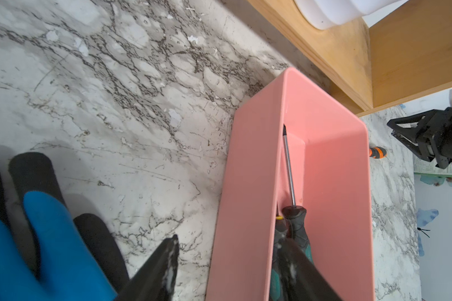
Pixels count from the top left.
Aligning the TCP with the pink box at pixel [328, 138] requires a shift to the right.
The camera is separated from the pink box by 0.26 m.
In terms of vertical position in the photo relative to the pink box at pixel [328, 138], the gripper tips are further down.
